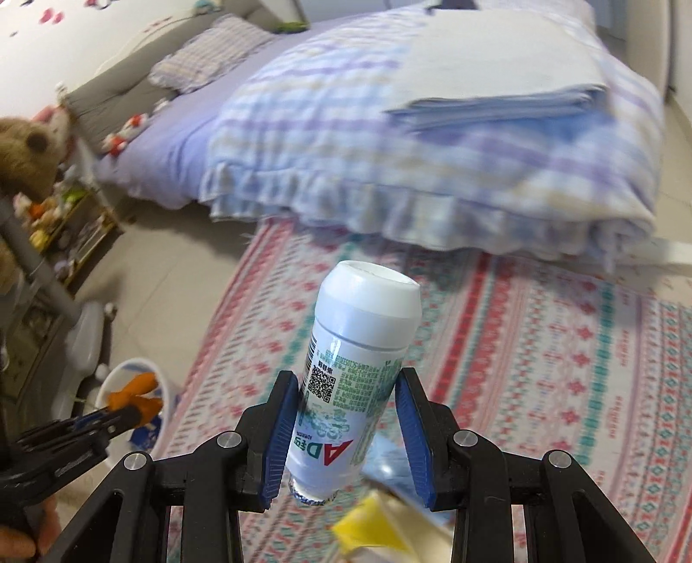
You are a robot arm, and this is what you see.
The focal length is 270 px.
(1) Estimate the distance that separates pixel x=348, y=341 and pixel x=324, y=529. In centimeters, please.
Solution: About 22.4 cm, straight-line.
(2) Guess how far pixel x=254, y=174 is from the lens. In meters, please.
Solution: Depth: 0.407 m.
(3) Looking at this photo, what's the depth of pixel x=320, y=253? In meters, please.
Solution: The depth is 0.383 m.
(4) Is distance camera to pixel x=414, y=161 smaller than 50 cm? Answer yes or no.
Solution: yes
